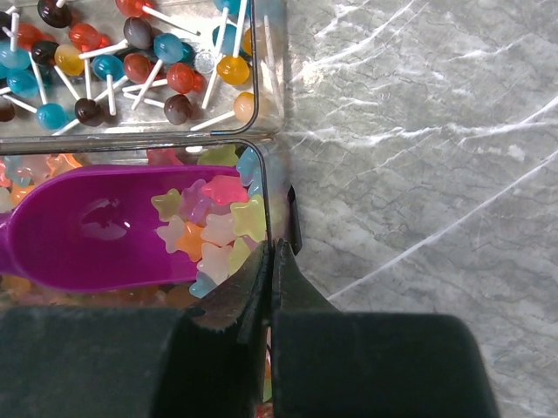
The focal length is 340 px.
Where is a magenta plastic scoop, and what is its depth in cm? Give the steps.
Position in the image: (80, 235)
Edge pixels: (119, 165), (119, 287)
Span in the image = 287 - 165 = 122 px
Actual span ≈ 5.9 cm
Distance from the camera = focal length · actual span / span in the image = 340 · 5.9 / 122 = 16.4 cm
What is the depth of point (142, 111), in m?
0.190
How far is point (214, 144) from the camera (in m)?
0.167
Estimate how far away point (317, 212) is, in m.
0.184
